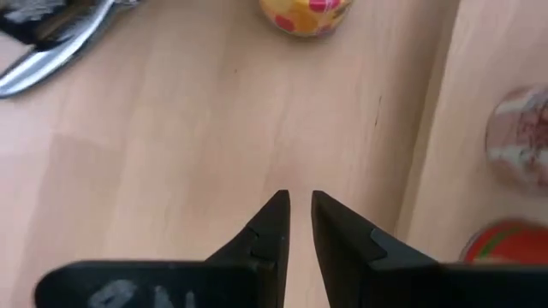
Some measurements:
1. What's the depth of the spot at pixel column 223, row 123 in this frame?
Close to 186 mm.
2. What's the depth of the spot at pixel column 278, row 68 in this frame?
Close to 188 mm.
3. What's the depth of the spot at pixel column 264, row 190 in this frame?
Close to 188 mm.
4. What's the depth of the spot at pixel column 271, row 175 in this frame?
Close to 188 mm.
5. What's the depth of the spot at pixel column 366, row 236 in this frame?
Close to 66 mm.
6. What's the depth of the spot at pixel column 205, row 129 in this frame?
Close to 185 mm.
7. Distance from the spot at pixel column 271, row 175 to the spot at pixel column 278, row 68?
I'd say 72 mm.
